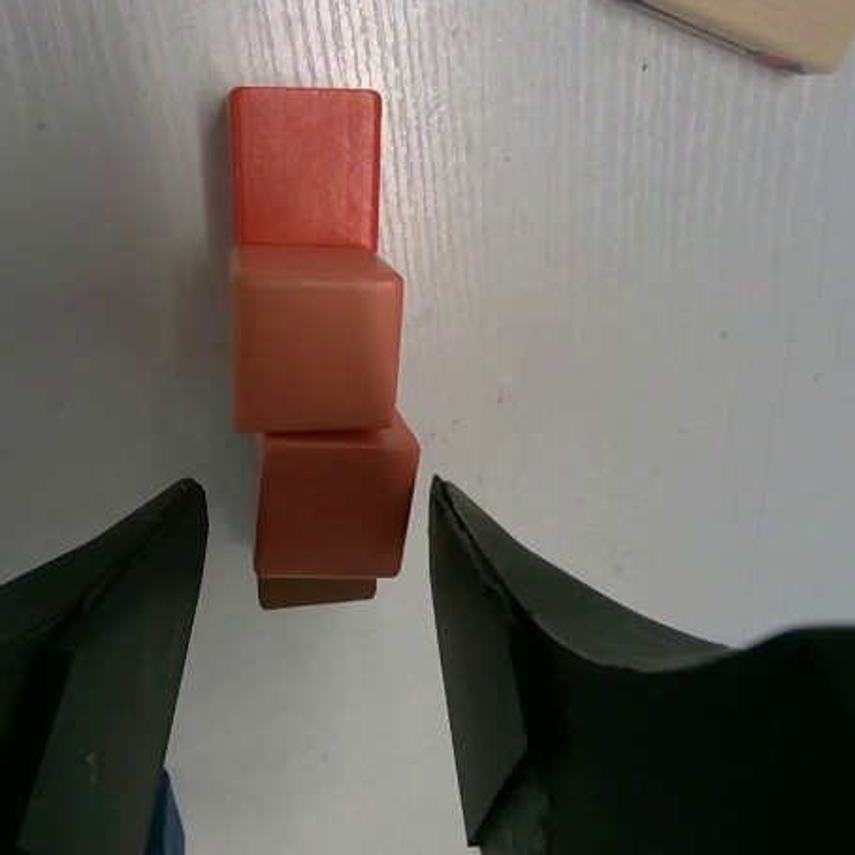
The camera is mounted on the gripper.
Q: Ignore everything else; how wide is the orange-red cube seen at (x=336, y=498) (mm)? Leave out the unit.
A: 29
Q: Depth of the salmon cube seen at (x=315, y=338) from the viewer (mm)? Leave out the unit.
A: 129
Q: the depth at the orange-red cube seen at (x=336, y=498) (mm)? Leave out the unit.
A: 140
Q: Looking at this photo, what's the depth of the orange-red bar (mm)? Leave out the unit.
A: 145
